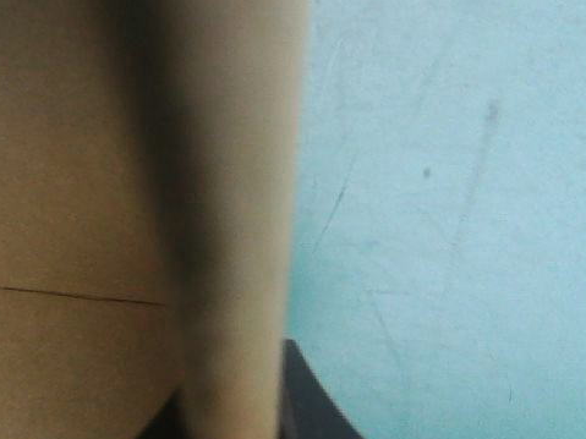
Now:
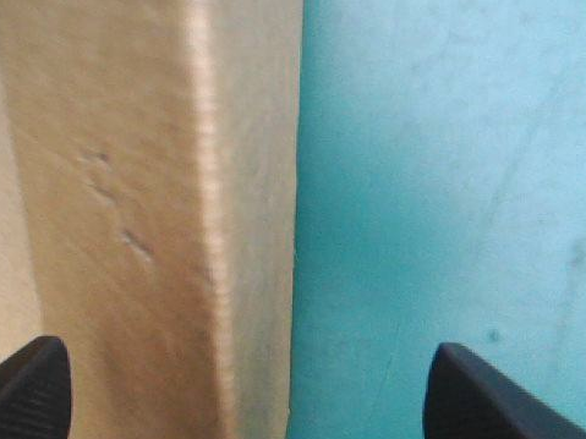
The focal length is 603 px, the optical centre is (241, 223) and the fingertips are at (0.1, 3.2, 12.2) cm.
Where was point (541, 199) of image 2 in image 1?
[467, 67]
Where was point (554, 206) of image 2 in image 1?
[476, 74]
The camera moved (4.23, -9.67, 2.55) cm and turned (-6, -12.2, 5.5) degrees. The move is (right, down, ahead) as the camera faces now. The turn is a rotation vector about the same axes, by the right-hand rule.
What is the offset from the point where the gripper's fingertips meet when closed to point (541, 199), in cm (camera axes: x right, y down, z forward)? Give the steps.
In image 1: (467, 67)
Lens distortion: small
Corrected for the turn = (467, 67) rotated by (6, 12.2, -5.5) degrees = (619, -56)
Disparity in y = -56 - 199 = -255 px
Pixels from centre = -56 - 223 = -279 px
Depth = (focal length * move down - pixels from centre * move ahead) / disparity = (603 * (-9.67) - (-279) * 2.55) / (-255) = (-5831.01 - (-711.45)) / (-255) = -5119.56 / (-255) = 20.1 cm
Right of the camera = (x - centre x) * depth / focal length = (541 - 241) * 20.1 / 603 = 10.0 cm
Down from the camera = (y - centre y) * depth / focal length = (199 - 223) * 20.1 / 603 = -0.8 cm
From the fingertips = (right, down, depth) - fingertips = (10.0, -0.8, 20.1) - (0.1, 3.2, 12.2) = (9.9, -4.0, 7.9) cm
Between the fingers? no
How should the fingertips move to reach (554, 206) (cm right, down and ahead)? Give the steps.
In image 1: (476, 74)
Lens distortion: small
Corrected for the turn = (476, 74) rotated by (6, 12.2, -5.5) degrees = (630, -50)
Disparity in y = -50 - 206 = -256 px
Pixels from centre = -50 - 223 = -273 px
Depth = (focal length * move down - pixels from centre * move ahead) / disparity = (603 * (-9.67) - (-273) * 2.55) / (-256) = (-5831.01 - (-696.15)) / (-256) = -5134.86 / (-256) = 20.1 cm
Right of the camera = (x - centre x) * depth / focal length = (554 - 241) * 20.1 / 603 = 10.4 cm
Down from the camera = (y - centre y) * depth / focal length = (206 - 223) * 20.1 / 603 = -0.6 cm
From the fingertips = (right, down, depth) - fingertips = (10.4, -0.6, 20.1) - (0.1, 3.2, 12.2) = (10.3, -3.8, 7.9) cm
Between the fingers? no
